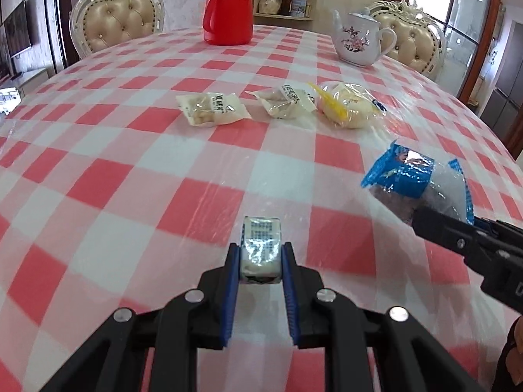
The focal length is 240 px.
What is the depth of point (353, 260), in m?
0.162
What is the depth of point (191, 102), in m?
0.260
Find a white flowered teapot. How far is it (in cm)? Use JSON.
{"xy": [359, 39], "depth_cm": 47.2}
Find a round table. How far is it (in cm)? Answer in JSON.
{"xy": [107, 154], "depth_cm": 21.7}
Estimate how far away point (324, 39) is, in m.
0.750
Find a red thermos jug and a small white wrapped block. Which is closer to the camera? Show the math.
Red thermos jug: at (228, 7), depth ~ 46.8 cm
Small white wrapped block: at (261, 249), depth ~ 11.8 cm
Depths: 11.8 < 46.8
Closer: small white wrapped block
